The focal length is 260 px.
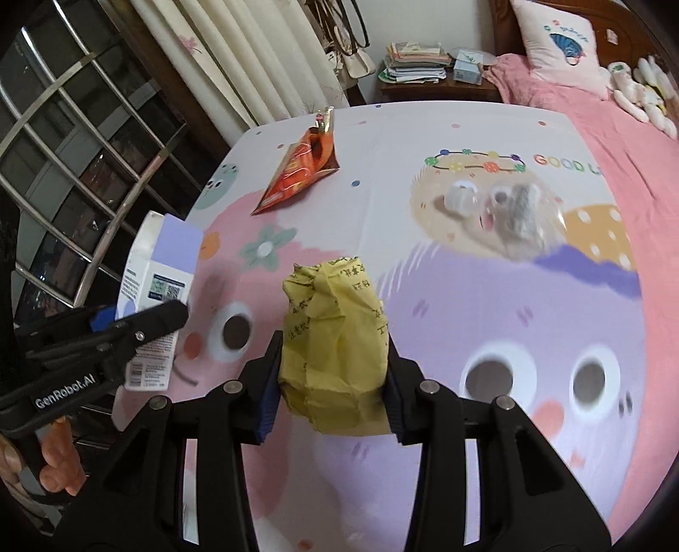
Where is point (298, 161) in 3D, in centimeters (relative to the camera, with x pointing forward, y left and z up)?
(34.6, 4.7, 15.1)

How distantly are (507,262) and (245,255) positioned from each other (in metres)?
0.33

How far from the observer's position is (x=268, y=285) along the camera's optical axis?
0.32m

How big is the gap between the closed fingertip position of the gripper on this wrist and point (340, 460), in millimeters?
150

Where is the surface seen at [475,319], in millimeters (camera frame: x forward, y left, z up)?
(215, -131, -46)

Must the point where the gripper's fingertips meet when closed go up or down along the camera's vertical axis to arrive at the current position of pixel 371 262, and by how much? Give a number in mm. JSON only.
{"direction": "up", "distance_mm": 44}

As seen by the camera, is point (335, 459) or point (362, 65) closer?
point (335, 459)

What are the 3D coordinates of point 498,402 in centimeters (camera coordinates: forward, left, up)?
(6.8, -5.6, -4.5)

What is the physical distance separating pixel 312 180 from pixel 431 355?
0.28 m

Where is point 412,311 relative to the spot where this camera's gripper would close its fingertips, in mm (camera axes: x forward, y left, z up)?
(111, -74, -4)

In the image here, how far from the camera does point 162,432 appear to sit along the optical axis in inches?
2.19

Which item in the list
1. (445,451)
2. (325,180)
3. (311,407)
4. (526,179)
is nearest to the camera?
(445,451)

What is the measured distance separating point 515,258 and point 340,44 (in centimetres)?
105.4

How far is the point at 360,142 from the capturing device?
398mm

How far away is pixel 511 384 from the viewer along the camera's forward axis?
173mm

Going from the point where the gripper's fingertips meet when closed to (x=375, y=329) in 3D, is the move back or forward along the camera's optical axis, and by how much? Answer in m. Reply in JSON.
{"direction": "back", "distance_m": 0.036}

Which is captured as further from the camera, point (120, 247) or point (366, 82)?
point (366, 82)

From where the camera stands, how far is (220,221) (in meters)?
0.43

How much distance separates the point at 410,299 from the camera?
0.25 metres

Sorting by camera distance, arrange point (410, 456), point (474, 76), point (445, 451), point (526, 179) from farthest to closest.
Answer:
1. point (474, 76)
2. point (526, 179)
3. point (410, 456)
4. point (445, 451)

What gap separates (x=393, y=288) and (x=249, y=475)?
25.4 centimetres

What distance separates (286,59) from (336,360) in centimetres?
86.0

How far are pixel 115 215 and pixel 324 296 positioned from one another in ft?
2.48

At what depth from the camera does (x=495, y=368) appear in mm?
186

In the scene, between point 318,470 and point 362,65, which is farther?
point 362,65

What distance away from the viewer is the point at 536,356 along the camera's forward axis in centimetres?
17.4

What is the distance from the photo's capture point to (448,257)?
0.830ft
